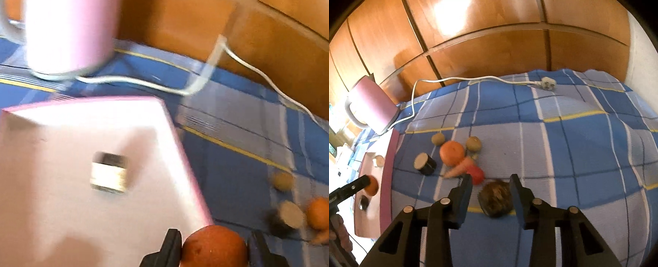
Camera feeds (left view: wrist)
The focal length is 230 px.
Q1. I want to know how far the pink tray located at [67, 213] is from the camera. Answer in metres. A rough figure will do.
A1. Depth: 0.17 m.

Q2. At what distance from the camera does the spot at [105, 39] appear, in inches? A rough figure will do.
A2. About 12 in from the camera.

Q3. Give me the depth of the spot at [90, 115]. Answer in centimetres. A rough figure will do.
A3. Estimated at 25 cm.

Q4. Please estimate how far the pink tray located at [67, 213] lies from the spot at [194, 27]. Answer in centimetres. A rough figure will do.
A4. Approximately 39 cm.

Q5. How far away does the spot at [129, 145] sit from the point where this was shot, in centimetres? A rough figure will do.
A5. Its depth is about 24 cm.

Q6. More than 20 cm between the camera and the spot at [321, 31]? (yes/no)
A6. yes

